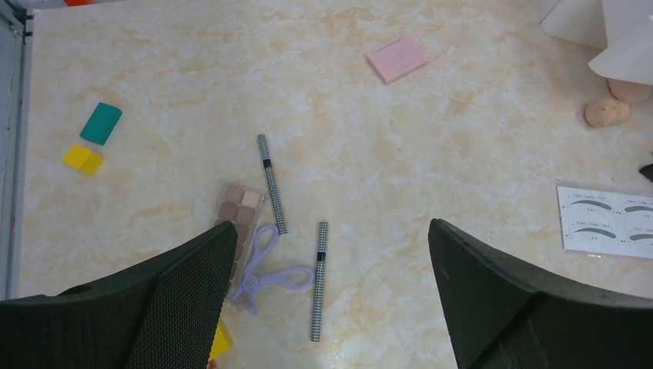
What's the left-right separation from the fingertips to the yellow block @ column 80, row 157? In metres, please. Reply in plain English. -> Taken left-right from the claw, the yellow block @ column 80, row 157 is located 0.290 m to the left.
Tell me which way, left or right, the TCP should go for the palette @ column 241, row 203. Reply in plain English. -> Relative to the gripper, the palette @ column 241, row 203 is on the left.
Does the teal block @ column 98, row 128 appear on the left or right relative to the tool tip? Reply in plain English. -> The teal block @ column 98, row 128 is positioned to the gripper's left.
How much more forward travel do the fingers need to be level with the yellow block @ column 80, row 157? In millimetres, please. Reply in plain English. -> The approach-axis offset between the TCP and the yellow block @ column 80, row 157 is 186 mm.
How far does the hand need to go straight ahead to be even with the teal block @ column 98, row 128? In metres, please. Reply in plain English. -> The remaining forward travel before the fingers are even with the teal block @ column 98, row 128 is 0.231 m.
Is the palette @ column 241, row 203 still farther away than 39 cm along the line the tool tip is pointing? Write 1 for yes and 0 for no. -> 0
